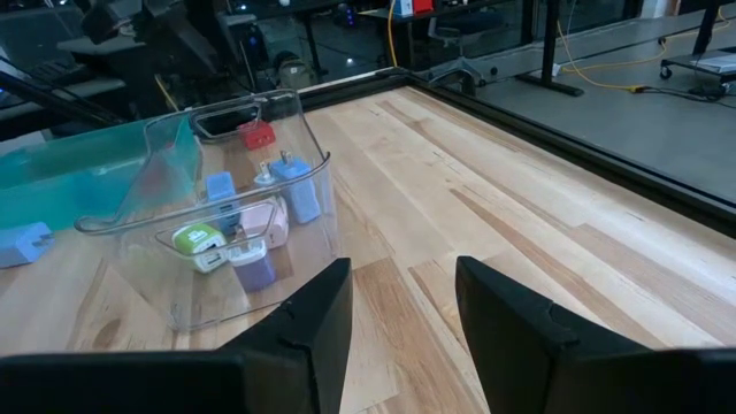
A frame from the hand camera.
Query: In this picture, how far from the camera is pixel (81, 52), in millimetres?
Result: ~1123 millimetres
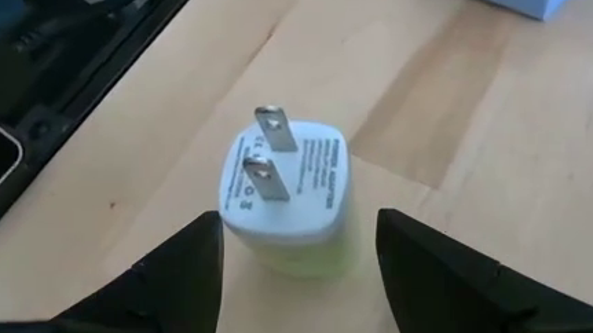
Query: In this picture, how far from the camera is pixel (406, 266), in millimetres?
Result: ~92 millimetres
